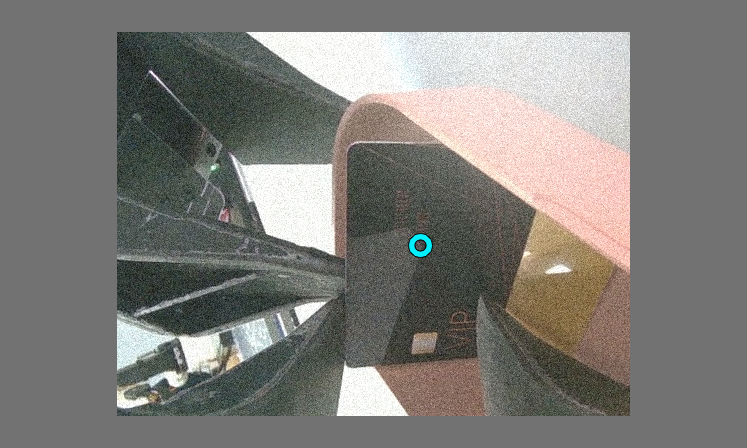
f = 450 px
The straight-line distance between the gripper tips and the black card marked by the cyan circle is 26 mm.
